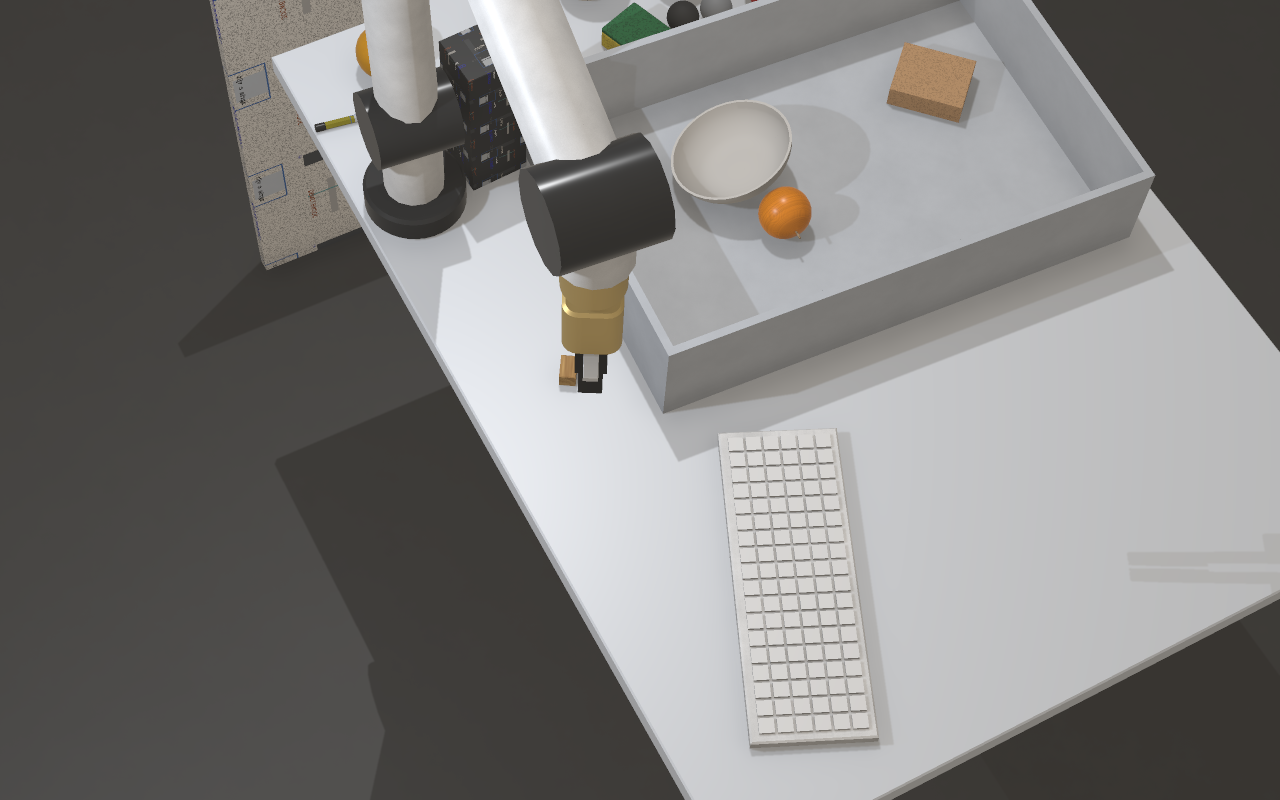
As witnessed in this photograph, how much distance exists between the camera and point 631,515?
224.5 centimetres

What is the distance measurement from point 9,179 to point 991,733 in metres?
1.89

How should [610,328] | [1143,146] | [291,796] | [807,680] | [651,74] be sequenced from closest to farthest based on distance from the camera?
1. [610,328]
2. [807,680]
3. [651,74]
4. [291,796]
5. [1143,146]

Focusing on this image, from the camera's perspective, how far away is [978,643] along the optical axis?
2186 millimetres

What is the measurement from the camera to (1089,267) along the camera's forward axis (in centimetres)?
243.3

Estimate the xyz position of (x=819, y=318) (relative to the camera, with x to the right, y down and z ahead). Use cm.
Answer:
(19.4, -8.8, 228.5)

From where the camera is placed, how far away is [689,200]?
245.3 cm

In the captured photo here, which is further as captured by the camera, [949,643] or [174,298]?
[174,298]

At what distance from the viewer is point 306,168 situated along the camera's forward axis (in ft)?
10.05

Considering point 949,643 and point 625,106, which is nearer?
point 949,643

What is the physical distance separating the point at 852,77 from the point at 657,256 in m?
0.36

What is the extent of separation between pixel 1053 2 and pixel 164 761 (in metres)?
1.91

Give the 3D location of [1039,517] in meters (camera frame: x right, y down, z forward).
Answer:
(0.428, 0.126, 2.264)

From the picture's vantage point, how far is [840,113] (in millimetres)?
2528

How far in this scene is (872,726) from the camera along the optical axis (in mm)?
2119

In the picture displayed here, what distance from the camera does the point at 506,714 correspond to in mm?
2869

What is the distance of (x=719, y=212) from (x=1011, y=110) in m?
0.39
